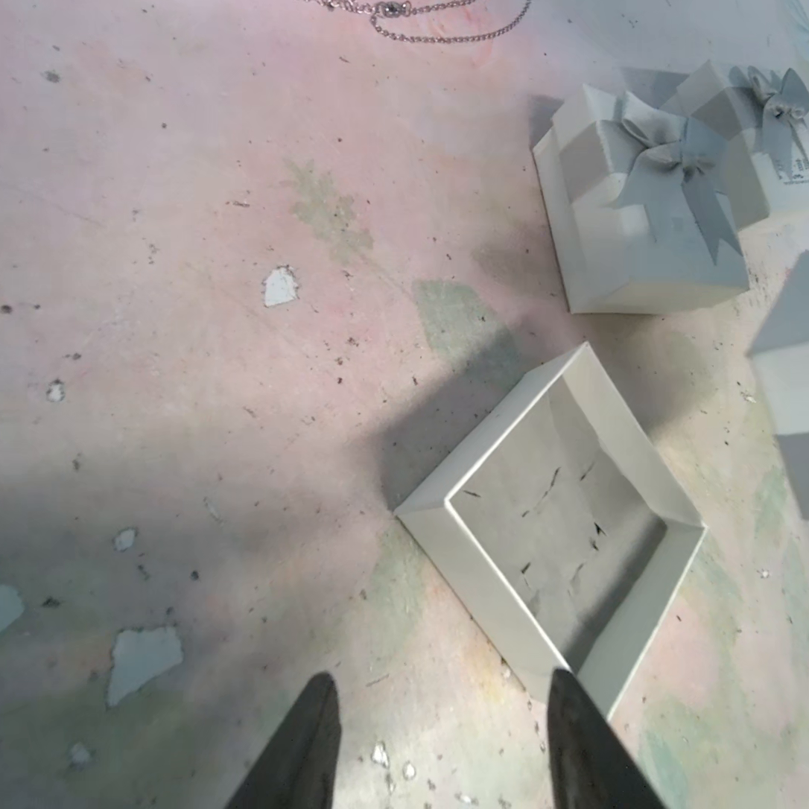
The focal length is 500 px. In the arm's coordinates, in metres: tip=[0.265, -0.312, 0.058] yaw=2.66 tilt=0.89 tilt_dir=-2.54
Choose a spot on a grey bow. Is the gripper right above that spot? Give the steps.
Grey bow: at (667, 183)
Spot straight below the gripper: (359, 646)
Error right in the picture ≈ 0.098 m
Error up in the picture ≈ 0.143 m
Picture right, in the arm's axes = (cos(yaw), sin(yaw)) = (cos(2.66), sin(2.66)) = (-0.886, 0.463)
Picture up, in the arm's axes = (-sin(yaw), cos(yaw)) = (-0.463, -0.886)
Move = error right × picture right + error up × picture up = 0.098 × (-0.886, 0.463) + 0.143 × (-0.463, -0.886) = (-0.153, -0.081) m
New position = tip + move = (0.265, -0.312) + (-0.153, -0.081) = (0.112, -0.393) m
Length of the move = √((-0.153)² + (-0.081)²) = 0.173 m
Lined up (within 0.02 m)? 0.173 ≥ 0.02, so no
